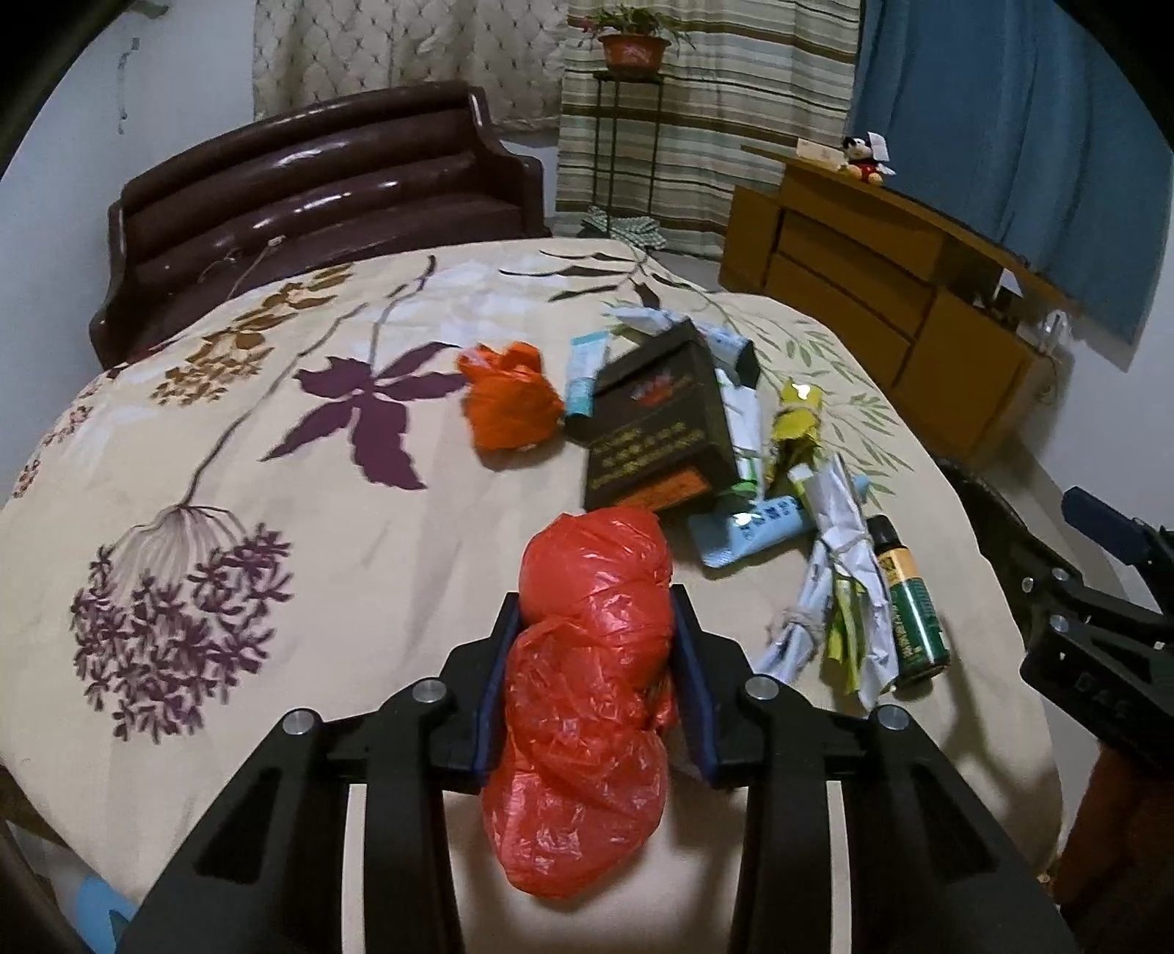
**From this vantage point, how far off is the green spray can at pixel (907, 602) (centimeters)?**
13.2

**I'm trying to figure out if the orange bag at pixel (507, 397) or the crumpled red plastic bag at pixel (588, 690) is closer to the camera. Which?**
crumpled red plastic bag

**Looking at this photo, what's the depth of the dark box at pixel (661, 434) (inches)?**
6.1

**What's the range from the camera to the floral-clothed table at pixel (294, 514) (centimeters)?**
16.5

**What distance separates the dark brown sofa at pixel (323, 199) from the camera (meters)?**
1.348

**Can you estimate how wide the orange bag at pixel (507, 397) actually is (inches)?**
1.6

